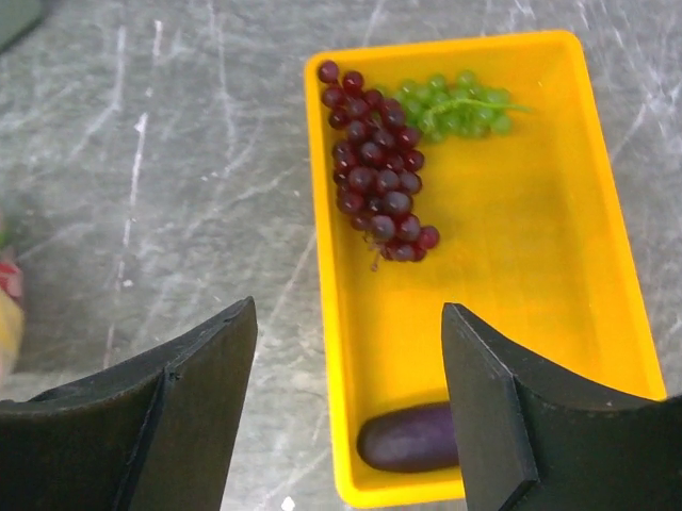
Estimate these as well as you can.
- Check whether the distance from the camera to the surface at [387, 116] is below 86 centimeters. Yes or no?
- Yes.
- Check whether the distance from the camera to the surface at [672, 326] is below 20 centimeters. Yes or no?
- No.
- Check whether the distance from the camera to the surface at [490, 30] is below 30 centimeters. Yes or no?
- No.
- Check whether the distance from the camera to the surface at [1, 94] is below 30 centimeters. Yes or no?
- No.
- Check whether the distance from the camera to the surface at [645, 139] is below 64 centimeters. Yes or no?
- Yes.
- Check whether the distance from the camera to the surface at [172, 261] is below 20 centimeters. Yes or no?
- No.
